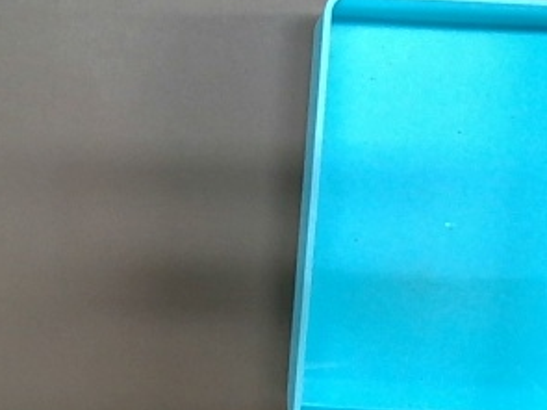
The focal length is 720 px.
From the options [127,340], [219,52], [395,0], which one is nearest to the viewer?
[395,0]

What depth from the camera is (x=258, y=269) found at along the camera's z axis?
55.0cm

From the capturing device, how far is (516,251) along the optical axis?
1.850ft

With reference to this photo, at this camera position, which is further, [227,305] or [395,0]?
[227,305]

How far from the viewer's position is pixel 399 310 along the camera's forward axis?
565 millimetres

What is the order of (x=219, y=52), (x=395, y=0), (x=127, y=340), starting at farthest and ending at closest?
(x=127, y=340) → (x=219, y=52) → (x=395, y=0)

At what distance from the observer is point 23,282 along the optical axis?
0.54 meters

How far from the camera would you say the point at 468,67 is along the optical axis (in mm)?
532

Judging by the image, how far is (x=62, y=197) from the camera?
20.67 inches

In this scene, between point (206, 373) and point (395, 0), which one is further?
point (206, 373)

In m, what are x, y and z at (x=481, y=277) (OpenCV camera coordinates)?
(0.155, 0.054, 0.566)

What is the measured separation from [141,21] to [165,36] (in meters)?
0.02

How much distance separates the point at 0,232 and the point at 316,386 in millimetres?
271

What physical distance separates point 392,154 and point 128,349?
249 mm

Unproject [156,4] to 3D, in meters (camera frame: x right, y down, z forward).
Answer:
(-0.084, -0.143, 0.503)

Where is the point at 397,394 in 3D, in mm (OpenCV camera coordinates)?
(95, 147, 579)

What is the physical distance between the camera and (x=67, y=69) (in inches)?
19.93

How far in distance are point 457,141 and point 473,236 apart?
73 mm

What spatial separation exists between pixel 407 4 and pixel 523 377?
0.31m

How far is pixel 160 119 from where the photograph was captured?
0.52 m

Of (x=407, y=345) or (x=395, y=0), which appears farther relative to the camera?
(x=407, y=345)

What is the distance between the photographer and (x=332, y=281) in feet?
1.82

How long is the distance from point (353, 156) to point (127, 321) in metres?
0.21
